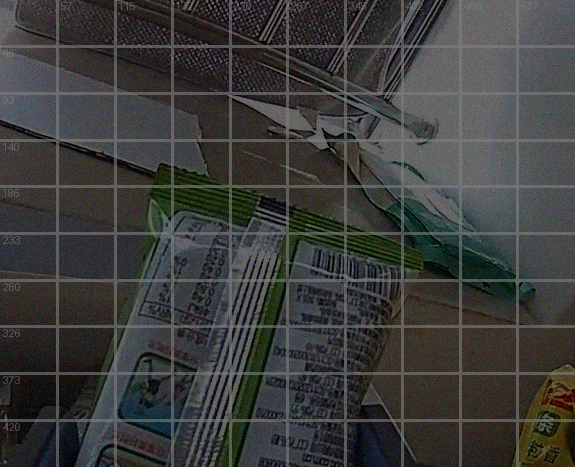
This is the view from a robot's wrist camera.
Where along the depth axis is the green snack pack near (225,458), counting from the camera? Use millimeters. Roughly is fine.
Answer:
101 millimetres
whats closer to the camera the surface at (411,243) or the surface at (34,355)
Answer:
the surface at (34,355)
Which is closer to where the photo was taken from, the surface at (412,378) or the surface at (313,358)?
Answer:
the surface at (313,358)
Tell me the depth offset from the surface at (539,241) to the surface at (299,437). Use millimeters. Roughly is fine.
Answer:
-641 millimetres
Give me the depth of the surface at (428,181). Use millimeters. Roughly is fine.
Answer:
964 millimetres
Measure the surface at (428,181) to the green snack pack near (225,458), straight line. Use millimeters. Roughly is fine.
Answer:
914 millimetres
